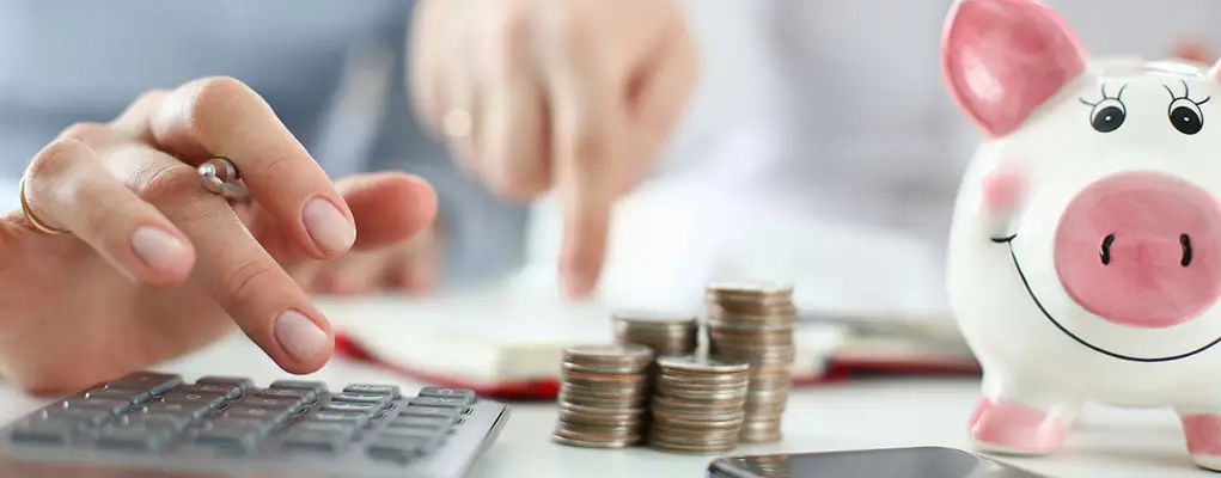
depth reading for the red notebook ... 560 mm.
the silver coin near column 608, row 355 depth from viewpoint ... 424 mm.
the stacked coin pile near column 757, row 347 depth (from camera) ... 443 mm.
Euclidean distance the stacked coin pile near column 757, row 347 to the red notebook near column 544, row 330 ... 132 mm.
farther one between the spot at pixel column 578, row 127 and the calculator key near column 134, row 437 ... The spot at pixel column 578, row 127.
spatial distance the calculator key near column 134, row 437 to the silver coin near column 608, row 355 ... 123 mm.
